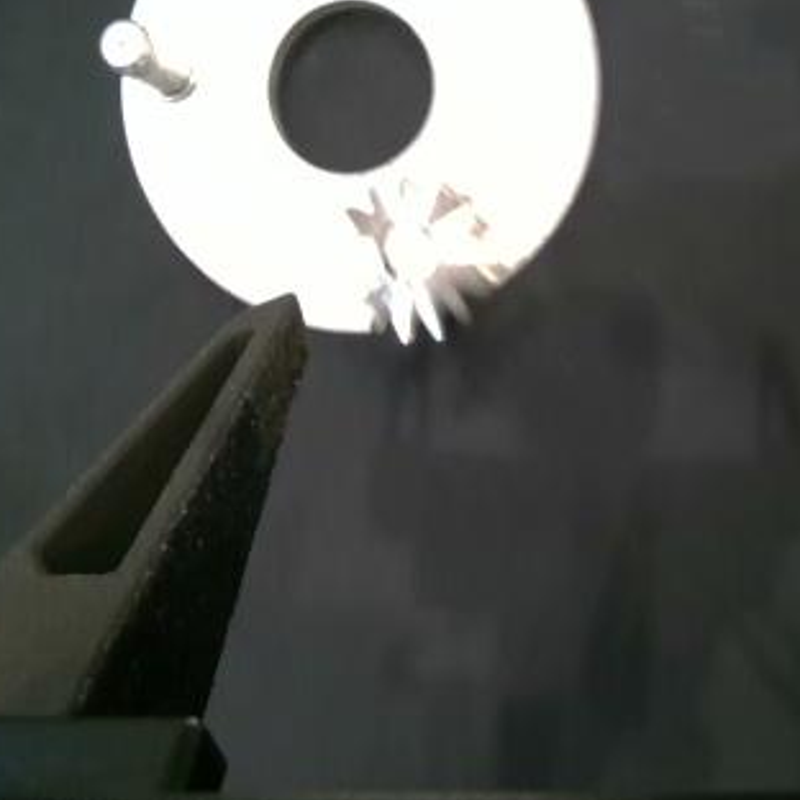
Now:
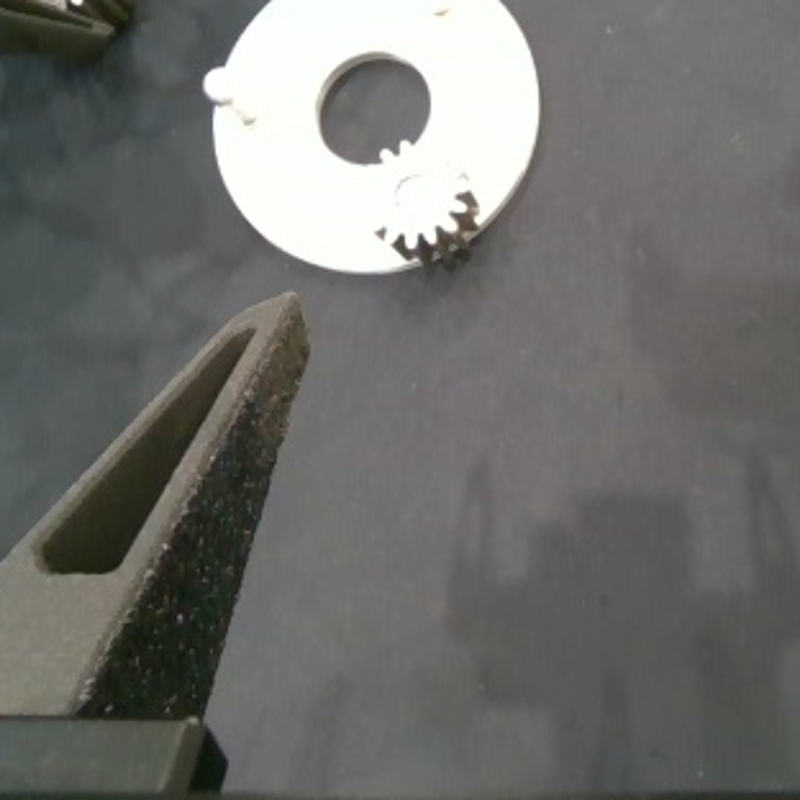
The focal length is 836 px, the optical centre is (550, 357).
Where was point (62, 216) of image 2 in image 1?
out of view
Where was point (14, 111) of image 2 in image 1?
out of view
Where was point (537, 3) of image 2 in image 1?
out of view
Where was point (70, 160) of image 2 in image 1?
out of view
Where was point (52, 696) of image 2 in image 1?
on the gripper
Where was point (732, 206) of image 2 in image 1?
out of view
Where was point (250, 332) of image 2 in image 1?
on the gripper
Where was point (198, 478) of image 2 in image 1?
on the gripper
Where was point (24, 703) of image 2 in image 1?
on the gripper
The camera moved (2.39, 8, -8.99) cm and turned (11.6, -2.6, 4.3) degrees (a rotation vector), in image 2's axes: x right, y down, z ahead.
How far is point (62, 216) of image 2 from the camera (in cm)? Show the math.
Same point in image 1: out of view, so can't triangulate
Estimated depth ≈ 36.2 cm
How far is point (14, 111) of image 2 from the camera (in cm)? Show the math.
Same point in image 1: out of view, so can't triangulate
Estimated depth ≈ 37.3 cm
